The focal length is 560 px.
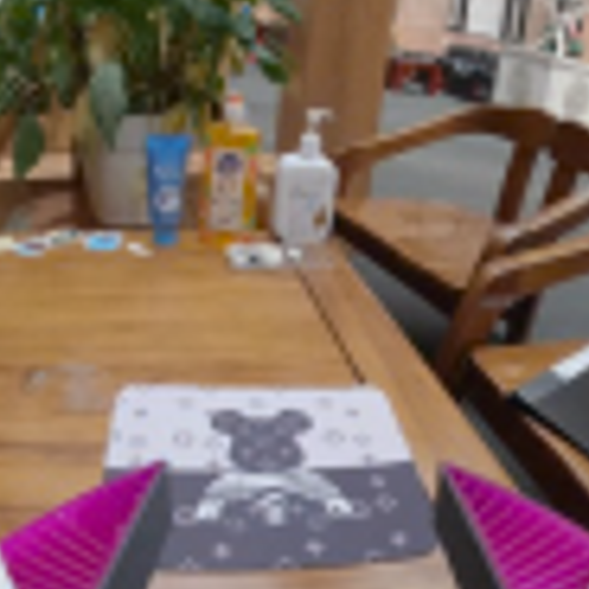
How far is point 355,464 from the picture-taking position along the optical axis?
0.451 metres

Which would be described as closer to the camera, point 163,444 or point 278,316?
point 163,444

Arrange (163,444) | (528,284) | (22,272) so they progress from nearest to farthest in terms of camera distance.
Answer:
(163,444)
(22,272)
(528,284)

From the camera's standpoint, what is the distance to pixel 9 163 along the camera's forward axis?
1661mm

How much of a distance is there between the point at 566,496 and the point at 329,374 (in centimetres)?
40.9

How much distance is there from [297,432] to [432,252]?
91.0 centimetres

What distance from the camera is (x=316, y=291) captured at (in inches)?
28.14

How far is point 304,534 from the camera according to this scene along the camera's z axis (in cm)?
38.2

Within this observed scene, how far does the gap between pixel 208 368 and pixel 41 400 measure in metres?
0.168

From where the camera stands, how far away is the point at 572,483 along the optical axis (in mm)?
667

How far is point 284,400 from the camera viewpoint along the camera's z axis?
52.0 centimetres

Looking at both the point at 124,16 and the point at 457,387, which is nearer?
the point at 457,387

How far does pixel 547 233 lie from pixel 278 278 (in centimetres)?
67.4

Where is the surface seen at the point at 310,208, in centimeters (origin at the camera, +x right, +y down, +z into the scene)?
(2.4, -12.8, 82.4)

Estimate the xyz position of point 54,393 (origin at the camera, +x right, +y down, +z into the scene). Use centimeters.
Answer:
(-22.5, 9.5, 48.7)

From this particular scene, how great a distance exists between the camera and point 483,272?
3.027 feet

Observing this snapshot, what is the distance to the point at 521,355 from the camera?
93.3 cm

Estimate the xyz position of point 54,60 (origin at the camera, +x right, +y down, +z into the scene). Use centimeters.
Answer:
(-48.7, -46.5, 98.5)

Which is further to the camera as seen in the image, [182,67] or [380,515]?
[182,67]

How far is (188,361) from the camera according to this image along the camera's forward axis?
560mm

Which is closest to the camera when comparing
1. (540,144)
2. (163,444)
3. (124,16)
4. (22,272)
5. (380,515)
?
(380,515)

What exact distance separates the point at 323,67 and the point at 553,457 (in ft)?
4.886

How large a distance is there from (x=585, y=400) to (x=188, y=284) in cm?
63.2
